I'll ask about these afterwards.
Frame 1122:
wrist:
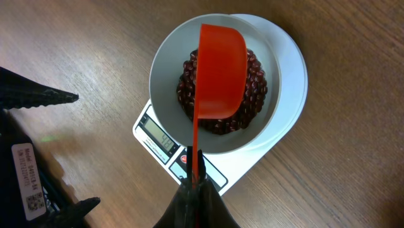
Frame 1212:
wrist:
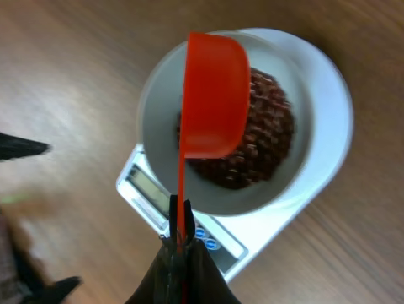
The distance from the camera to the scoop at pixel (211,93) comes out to 0.086 meters.
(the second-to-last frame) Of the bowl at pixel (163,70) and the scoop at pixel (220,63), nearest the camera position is the scoop.
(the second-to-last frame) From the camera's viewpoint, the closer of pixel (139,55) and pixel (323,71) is pixel (323,71).
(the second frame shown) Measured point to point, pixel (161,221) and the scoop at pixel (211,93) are 0.222 meters apart.
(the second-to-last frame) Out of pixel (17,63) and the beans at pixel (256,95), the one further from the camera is pixel (17,63).
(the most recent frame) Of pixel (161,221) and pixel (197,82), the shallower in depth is pixel (197,82).
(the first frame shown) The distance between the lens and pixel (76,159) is 0.371 meters.
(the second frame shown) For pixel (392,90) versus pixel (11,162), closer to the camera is pixel (392,90).
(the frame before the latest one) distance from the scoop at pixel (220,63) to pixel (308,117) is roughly 0.181 meters
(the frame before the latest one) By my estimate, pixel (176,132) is 0.204 meters from the camera.
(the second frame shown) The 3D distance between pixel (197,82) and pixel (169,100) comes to 0.138 meters.
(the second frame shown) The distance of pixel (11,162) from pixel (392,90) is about 0.468 meters.
